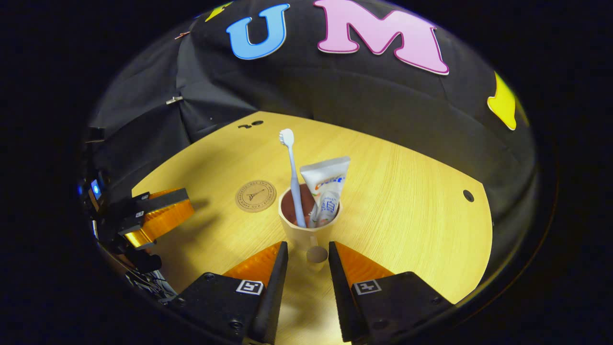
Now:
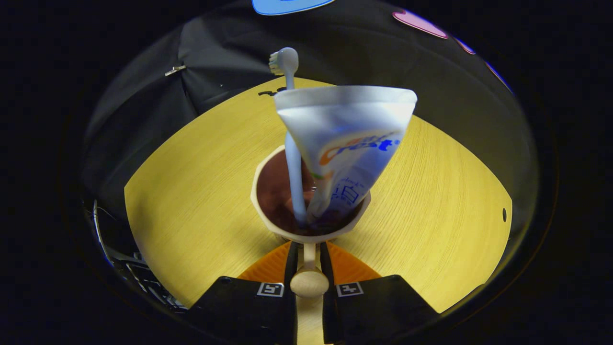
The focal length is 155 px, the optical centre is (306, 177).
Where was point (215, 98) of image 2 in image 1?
[206, 129]
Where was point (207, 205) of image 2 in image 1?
[197, 193]
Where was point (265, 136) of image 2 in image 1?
[237, 155]
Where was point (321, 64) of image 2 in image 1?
[282, 102]
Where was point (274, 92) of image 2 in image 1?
[249, 125]
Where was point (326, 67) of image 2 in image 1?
[286, 103]
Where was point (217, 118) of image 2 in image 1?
[207, 144]
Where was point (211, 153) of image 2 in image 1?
[203, 165]
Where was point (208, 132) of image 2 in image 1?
[201, 153]
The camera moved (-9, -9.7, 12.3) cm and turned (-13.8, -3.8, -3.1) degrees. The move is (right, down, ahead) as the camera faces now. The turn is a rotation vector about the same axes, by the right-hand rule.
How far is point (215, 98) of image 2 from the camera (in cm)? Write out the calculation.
Match in image 1: (206, 129)
Lens distortion: too large to triangulate
Depth ~ 60.7 cm
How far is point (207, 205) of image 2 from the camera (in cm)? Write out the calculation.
Match in image 1: (197, 193)
Lens distortion: too large to triangulate
Depth ~ 20.4 cm
